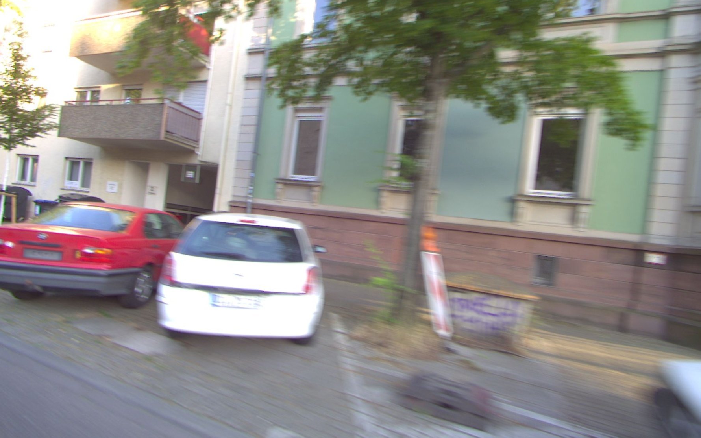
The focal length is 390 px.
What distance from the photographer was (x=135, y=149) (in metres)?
14.4

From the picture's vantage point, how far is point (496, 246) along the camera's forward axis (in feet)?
29.5

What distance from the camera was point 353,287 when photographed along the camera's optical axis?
31.1 feet

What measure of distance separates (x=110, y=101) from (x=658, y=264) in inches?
612

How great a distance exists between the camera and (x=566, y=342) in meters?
6.35

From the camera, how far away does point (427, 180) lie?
5.38 meters

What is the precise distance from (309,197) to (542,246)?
245 inches

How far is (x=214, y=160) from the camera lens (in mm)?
12814

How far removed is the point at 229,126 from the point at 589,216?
10405mm

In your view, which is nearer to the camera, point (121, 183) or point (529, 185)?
point (529, 185)

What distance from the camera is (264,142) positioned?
477 inches

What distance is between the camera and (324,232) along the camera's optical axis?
10.9 metres

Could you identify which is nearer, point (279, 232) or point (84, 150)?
point (279, 232)

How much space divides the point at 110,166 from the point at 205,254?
1365cm

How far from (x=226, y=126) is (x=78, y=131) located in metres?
5.31

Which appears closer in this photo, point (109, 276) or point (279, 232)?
point (279, 232)

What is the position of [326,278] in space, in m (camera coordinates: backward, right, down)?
(-10.55, -0.65, 1.55)

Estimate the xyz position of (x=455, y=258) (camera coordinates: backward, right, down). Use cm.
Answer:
(-934, 255, 92)

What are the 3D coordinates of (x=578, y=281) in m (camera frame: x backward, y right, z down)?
(-8.24, 4.89, 1.30)

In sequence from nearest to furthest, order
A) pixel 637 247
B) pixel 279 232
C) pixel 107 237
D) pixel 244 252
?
pixel 279 232 < pixel 244 252 < pixel 107 237 < pixel 637 247

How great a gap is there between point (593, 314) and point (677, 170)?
319 cm

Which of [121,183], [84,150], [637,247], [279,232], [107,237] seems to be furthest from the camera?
[84,150]

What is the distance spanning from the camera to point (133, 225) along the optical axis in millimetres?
5509
